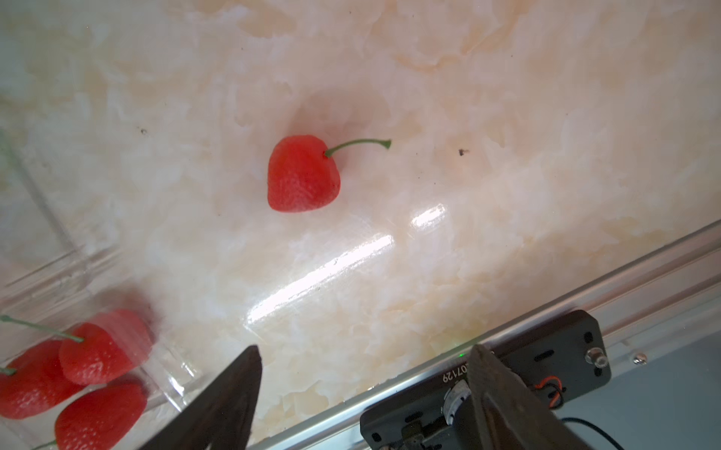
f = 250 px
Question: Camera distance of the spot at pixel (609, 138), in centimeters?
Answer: roughly 16.1 centimeters

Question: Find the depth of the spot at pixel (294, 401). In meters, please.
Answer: roughly 0.203 meters

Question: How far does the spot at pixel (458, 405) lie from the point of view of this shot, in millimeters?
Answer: roughly 185 millimeters

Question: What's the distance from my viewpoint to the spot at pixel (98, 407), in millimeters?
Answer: roughly 168 millimeters

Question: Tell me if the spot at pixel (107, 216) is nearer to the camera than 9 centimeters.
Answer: no

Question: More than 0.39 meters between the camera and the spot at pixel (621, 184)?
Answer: no

